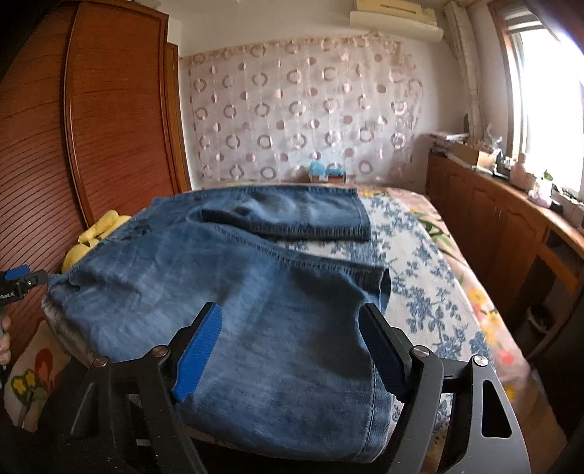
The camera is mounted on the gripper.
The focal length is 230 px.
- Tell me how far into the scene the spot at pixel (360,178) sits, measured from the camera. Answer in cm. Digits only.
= 191.1
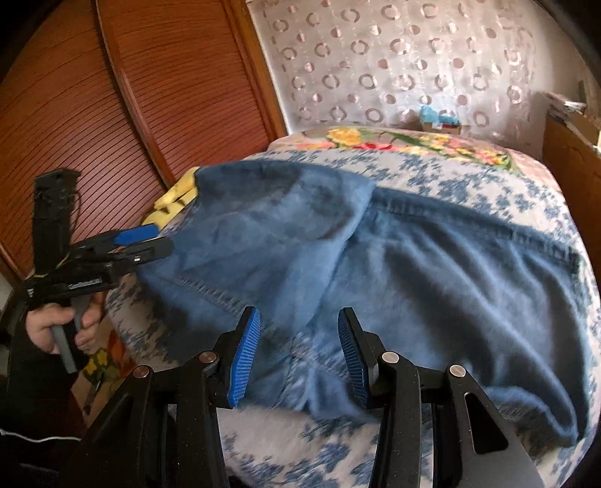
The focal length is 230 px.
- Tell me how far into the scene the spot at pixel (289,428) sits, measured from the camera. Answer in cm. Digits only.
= 14.9
